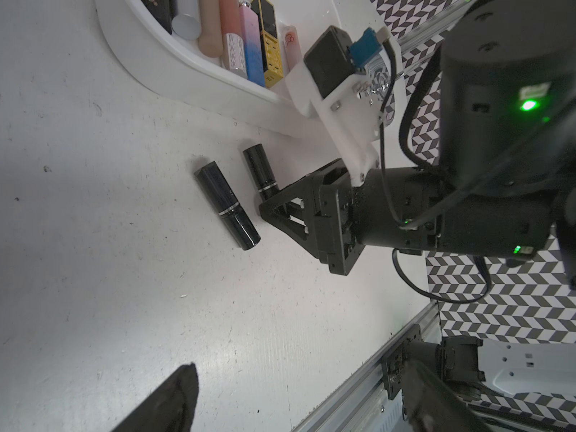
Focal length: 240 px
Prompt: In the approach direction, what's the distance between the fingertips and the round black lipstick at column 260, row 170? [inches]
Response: 7.2 in ahead.

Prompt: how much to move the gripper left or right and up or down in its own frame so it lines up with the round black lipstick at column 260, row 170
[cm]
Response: The alignment correction needed for the round black lipstick at column 260, row 170 in the tool frame is 2.8 cm left and 3.0 cm up.

